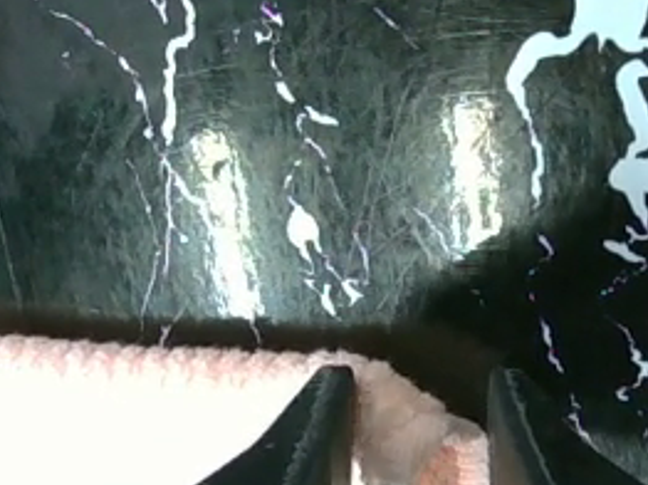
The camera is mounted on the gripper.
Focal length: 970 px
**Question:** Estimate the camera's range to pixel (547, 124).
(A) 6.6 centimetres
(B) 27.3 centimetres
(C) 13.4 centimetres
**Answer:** C

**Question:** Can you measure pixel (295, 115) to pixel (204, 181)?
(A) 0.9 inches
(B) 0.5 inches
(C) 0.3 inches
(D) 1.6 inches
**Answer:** A

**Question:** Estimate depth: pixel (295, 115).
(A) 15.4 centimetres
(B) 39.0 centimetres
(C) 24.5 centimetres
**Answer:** A

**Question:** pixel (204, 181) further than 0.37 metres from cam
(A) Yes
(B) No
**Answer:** B

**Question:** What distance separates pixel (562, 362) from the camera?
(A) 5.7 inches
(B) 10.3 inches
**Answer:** A

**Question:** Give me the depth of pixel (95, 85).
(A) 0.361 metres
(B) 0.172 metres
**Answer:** B

